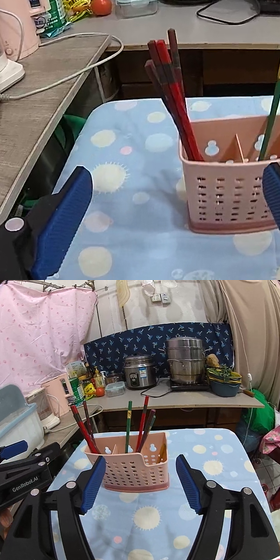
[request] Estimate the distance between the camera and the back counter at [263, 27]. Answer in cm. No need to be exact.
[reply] 68
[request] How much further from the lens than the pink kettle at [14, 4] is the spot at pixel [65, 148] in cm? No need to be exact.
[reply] 17
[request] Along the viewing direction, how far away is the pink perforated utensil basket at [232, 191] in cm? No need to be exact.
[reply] 27
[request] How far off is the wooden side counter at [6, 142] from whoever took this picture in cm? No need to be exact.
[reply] 43
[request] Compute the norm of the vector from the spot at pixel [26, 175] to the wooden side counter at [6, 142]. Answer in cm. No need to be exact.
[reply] 8
